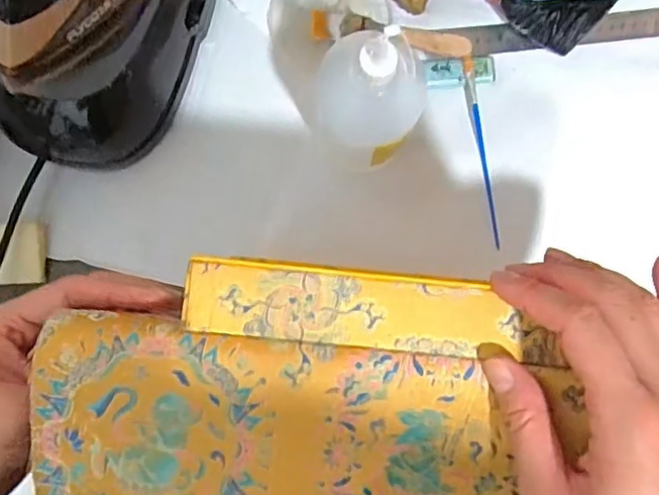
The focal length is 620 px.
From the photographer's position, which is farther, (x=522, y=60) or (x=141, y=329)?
(x=522, y=60)

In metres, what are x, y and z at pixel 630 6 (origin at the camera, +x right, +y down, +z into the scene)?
(0.265, -0.212, 0.548)

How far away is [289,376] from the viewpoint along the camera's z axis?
27.3 centimetres

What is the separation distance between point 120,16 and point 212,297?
0.877 ft

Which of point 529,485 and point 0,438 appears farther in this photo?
point 0,438

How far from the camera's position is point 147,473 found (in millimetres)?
272

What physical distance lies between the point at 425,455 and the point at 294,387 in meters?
0.065

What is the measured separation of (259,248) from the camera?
21.71 inches

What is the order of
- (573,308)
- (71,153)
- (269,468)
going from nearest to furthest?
1. (573,308)
2. (269,468)
3. (71,153)

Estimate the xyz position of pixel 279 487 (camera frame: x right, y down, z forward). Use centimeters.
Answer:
(-2.2, 10.6, 27.4)

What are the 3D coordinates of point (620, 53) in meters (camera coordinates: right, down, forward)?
(0.257, -0.172, 0.550)

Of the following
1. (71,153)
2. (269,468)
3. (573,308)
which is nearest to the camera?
(573,308)

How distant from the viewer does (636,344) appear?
0.244 metres

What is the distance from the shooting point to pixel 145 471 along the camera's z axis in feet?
0.893

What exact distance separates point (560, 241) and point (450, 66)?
6.99 inches

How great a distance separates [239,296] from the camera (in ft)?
0.917

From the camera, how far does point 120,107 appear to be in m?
0.504

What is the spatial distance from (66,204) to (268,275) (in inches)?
12.46

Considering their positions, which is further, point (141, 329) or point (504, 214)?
point (504, 214)

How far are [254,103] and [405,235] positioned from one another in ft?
0.575

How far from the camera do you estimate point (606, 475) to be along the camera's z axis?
22.7 cm

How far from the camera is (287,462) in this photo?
0.274 meters
